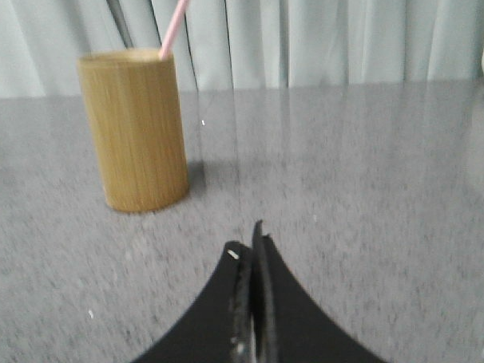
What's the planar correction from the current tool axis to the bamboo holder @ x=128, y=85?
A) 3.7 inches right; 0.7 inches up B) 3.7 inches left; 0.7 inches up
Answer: B)
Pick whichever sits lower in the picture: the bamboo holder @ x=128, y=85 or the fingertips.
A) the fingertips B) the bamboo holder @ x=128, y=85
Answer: A)
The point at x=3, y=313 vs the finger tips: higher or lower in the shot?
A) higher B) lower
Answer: B)
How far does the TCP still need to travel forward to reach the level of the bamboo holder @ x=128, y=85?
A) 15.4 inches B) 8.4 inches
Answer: B)
